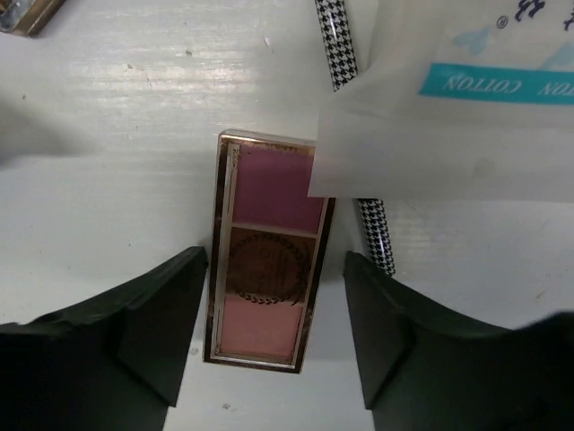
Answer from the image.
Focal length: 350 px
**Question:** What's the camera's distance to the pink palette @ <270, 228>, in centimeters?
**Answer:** 14.0

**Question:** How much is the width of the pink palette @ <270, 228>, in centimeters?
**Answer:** 4.5

